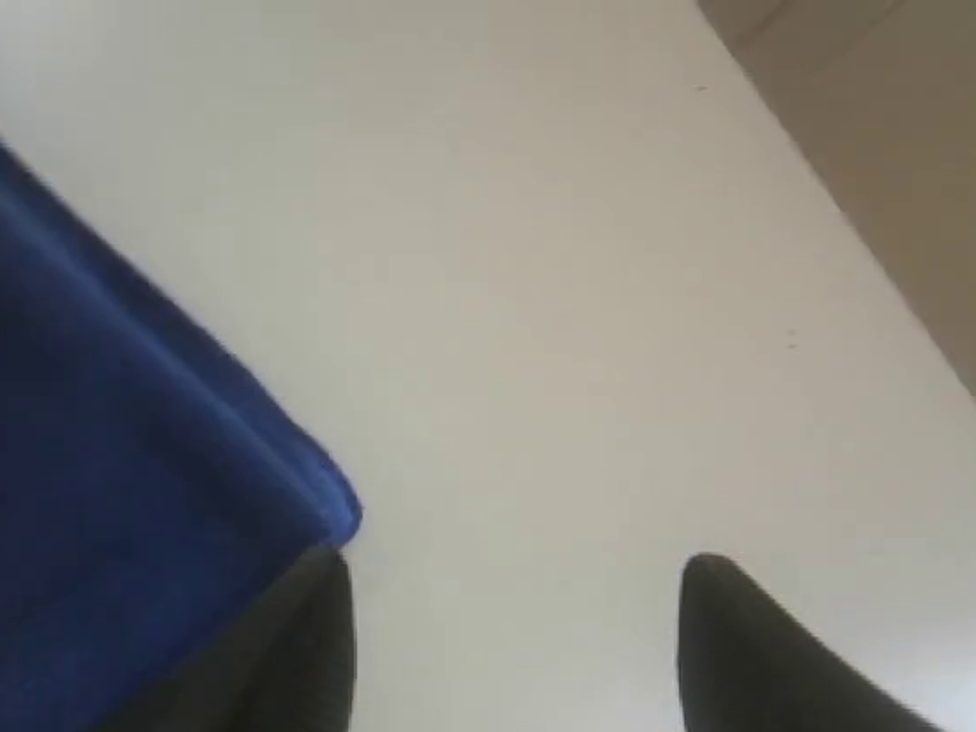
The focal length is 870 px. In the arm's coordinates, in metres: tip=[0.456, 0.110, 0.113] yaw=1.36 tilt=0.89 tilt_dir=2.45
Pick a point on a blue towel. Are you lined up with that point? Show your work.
Blue towel: at (137, 487)
Where the gripper would land, going straight down: (282, 689)
Gap right in the picture: about -0.041 m
Gap up in the picture: about 0.038 m
Picture right, in the arm's axes = (cos(yaw), sin(yaw)) = (cos(1.36), sin(1.36)) = (0.209, 0.978)
Picture up, in the arm's axes = (-sin(yaw), cos(yaw)) = (-0.978, 0.209)
Move = gap right * picture right + gap up * picture up = -0.041 * (0.209, 0.978) + 0.038 * (-0.978, 0.209) = (-0.046, -0.032) m
New position = tip + move = (0.456, 0.110) + (-0.046, -0.032) = (0.410, 0.078) m
Distance to move = sqrt((-0.046)^2 + (-0.032)^2) = 0.056 m
Lined up (within 0.02 m)? 0.056 >= 0.02, so no
